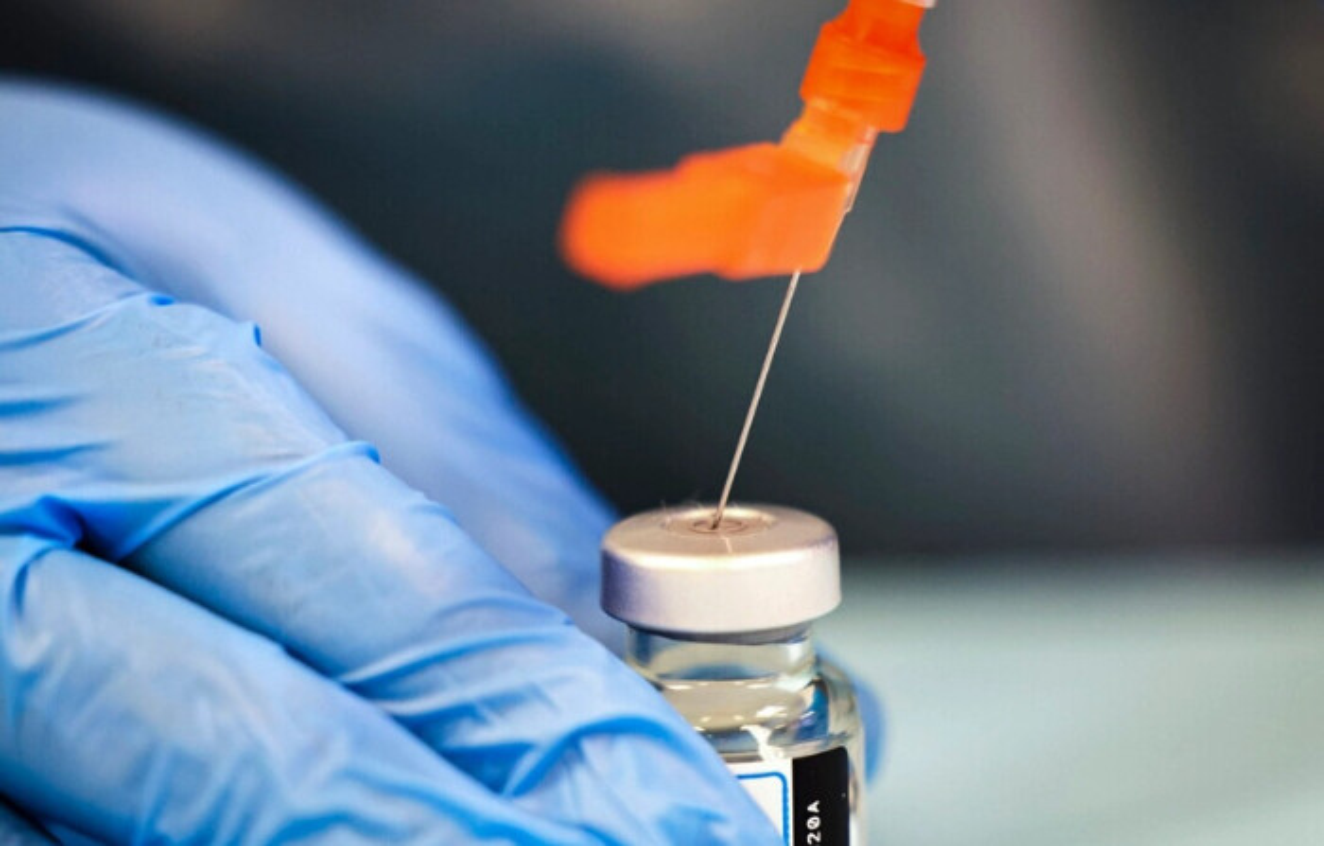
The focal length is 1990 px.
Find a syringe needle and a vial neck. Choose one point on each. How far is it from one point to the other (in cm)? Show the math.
Syringe needle: pixel (755, 400), depth: about 11.8 cm
Vial neck: pixel (723, 657), depth: about 11.4 cm
Difference across the image: about 1.5 cm
Depth difference = 11.8 - 11.4 = 0.4 cm
Total distance = sqrt(difference across the image^2 + depth difference^2) = sqrt(1.5^2 + 0.4^2) = 1.6 cm
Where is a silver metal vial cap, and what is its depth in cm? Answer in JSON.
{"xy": [719, 570], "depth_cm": 10.8}
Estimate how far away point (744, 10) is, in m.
0.145
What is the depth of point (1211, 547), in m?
0.152
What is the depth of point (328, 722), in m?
0.105
